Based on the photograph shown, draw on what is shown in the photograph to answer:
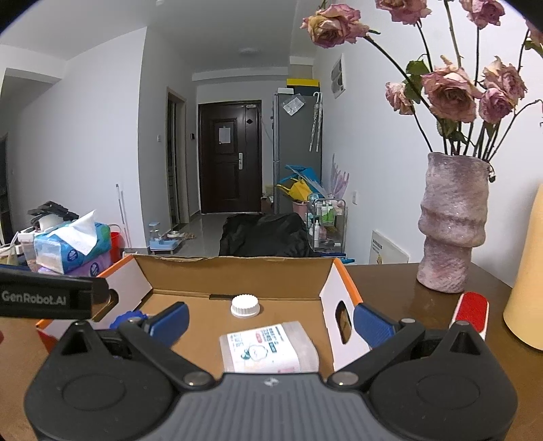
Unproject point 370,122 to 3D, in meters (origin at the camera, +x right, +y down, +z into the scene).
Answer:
(0.594, -0.737, 1.321)

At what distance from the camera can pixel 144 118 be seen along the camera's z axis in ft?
7.61

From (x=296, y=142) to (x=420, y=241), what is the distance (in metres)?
2.21

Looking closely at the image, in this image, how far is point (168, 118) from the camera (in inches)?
124.55

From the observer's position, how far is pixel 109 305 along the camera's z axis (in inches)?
11.27

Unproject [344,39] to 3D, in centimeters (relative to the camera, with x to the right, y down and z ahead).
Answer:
(8.6, -24.5, 21.9)

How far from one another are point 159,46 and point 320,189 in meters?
2.75

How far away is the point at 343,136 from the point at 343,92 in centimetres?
38.5

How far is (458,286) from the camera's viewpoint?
1.185 feet

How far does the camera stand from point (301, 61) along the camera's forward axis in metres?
2.92

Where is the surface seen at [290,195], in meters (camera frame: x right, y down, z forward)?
(0.194, -0.526, 2.691)

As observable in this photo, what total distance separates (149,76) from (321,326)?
3.19 metres

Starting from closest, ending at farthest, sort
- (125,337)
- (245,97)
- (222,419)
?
(222,419)
(125,337)
(245,97)

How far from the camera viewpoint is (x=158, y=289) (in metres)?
0.39

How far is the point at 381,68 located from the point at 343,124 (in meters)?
0.85

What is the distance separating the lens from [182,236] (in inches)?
118.30

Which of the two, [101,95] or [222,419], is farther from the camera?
[101,95]

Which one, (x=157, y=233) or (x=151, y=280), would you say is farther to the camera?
(x=157, y=233)

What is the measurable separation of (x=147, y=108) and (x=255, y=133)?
2.29m

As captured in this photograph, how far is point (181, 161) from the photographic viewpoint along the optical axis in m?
3.70

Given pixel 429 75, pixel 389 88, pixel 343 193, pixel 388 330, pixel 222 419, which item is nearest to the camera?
pixel 222 419

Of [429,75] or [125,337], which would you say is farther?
[429,75]

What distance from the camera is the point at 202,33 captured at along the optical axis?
7.444ft
